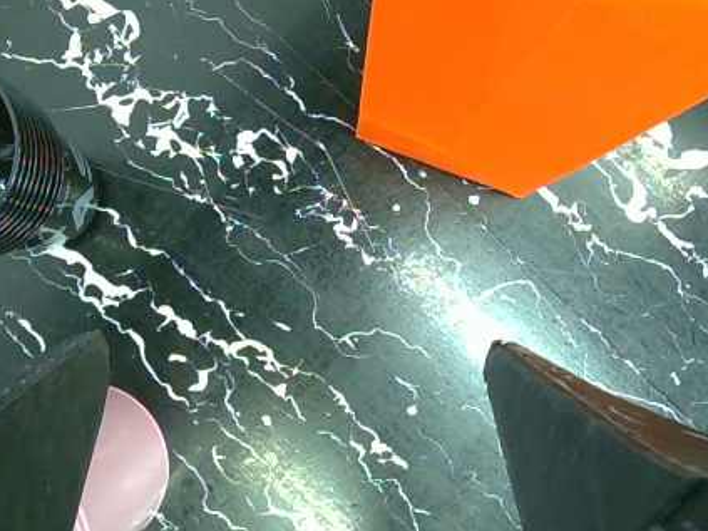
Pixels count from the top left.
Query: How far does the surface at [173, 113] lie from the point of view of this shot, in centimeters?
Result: The surface at [173, 113] sits about 41.1 centimeters away.
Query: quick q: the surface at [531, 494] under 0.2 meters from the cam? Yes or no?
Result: yes
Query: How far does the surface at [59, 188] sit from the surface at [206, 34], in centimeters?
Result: roughly 15.2 centimeters
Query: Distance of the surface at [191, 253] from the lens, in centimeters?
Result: Approximately 40.8 centimeters.
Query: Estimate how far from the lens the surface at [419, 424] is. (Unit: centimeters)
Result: Somewhere near 40.9 centimeters.
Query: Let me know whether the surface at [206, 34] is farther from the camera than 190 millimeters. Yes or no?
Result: yes
